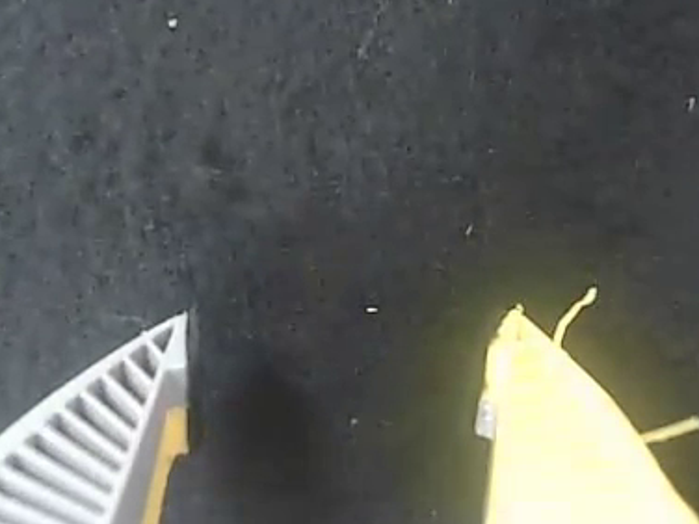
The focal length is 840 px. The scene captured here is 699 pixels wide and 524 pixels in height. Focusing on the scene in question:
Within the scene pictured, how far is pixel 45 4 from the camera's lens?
0.137m

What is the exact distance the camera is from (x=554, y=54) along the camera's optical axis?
0.139 meters

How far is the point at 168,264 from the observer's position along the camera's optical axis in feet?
0.436

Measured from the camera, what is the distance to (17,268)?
132 mm

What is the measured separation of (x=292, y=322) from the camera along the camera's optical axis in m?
0.133

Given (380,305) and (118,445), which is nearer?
(118,445)

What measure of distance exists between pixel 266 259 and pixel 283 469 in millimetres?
32

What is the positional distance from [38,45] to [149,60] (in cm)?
1.9

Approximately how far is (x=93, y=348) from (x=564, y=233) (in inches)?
2.99

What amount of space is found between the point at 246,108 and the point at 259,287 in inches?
1.15

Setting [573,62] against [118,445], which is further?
[573,62]

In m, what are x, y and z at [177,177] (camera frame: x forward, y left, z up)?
(0.134, 0.028, 0.014)

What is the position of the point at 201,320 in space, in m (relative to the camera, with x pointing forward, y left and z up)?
(0.132, 0.023, -0.009)

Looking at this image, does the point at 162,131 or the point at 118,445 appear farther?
the point at 162,131

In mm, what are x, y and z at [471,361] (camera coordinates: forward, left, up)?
(133, -19, -15)

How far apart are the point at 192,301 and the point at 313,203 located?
25 mm

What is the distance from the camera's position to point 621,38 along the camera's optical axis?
13.9 centimetres

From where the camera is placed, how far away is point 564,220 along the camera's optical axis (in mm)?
136

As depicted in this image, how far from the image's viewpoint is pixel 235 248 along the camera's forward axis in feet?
0.438

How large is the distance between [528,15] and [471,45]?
1.1cm

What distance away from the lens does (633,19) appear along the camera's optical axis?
0.140 metres
